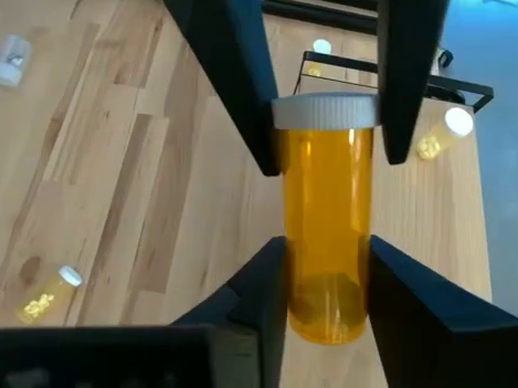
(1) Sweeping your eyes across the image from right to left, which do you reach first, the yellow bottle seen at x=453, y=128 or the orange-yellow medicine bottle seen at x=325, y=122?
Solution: the yellow bottle
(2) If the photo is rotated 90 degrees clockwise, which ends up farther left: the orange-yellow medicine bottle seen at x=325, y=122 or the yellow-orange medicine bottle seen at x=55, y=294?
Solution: the yellow-orange medicine bottle
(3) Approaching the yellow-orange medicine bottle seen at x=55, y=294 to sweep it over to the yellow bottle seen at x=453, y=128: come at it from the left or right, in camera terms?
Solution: left
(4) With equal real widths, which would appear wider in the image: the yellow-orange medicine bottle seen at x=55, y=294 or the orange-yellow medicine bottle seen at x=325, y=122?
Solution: the orange-yellow medicine bottle
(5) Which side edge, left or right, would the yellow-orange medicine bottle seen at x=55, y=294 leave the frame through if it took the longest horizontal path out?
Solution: right
